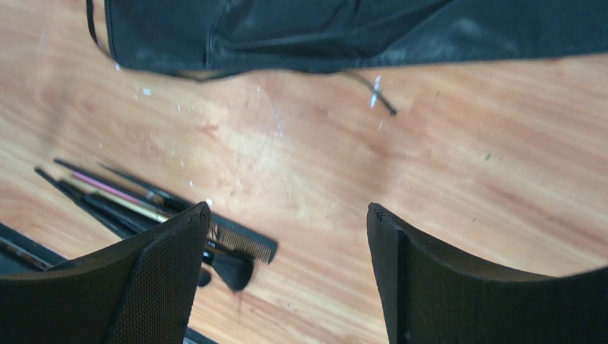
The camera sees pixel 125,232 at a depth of 31.7 cm.
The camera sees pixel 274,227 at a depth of 29.4 cm.
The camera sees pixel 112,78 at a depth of 30.9 cm.
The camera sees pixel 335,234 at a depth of 28.4 cm.
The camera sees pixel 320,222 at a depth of 28.6 cm.
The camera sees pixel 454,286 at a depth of 6.4 cm.
